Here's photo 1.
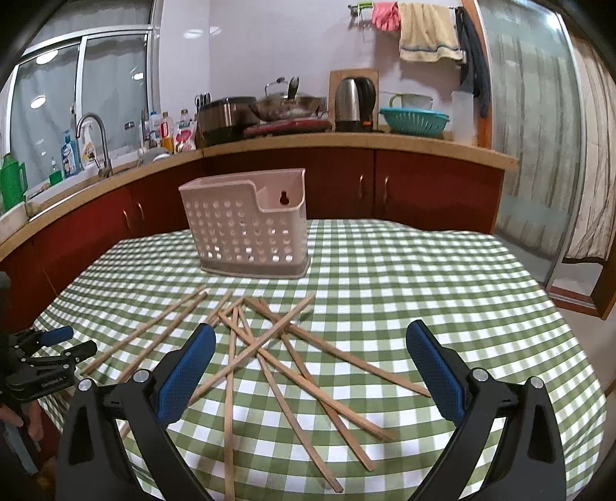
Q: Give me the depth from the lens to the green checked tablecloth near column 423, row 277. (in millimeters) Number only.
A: 321
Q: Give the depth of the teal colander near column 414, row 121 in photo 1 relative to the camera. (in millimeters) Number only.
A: 703
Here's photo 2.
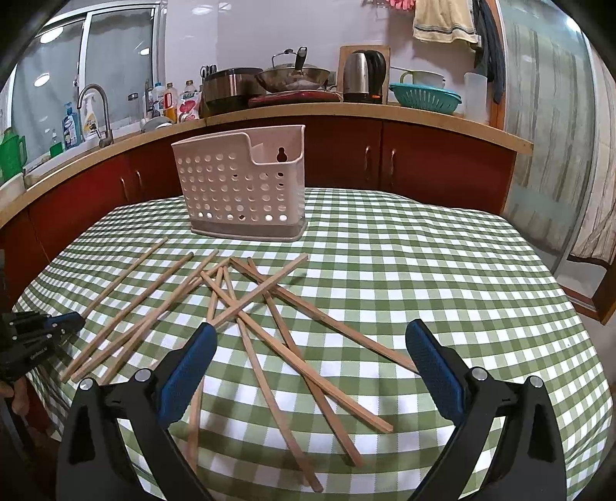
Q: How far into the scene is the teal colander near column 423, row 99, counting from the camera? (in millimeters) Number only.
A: 623
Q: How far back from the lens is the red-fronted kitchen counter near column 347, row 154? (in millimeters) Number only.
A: 623
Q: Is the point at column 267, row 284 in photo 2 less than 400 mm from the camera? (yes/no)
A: Yes
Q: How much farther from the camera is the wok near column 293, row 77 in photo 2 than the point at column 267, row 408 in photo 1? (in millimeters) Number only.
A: 541
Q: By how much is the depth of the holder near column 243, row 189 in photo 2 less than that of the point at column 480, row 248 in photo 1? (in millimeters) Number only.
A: 105
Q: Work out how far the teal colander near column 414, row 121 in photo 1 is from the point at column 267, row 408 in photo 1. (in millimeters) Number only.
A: 931
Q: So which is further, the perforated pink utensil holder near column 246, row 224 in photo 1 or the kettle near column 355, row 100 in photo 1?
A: kettle
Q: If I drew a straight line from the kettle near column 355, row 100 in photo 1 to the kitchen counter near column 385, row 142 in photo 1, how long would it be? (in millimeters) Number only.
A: 306
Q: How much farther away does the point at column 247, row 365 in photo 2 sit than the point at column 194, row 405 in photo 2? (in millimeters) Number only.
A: 34
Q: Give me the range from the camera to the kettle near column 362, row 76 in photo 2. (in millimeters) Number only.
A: 619
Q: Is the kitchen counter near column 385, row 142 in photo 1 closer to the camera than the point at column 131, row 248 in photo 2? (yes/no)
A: No
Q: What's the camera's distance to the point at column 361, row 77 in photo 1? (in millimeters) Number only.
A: 640
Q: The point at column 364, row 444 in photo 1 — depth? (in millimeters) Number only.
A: 140
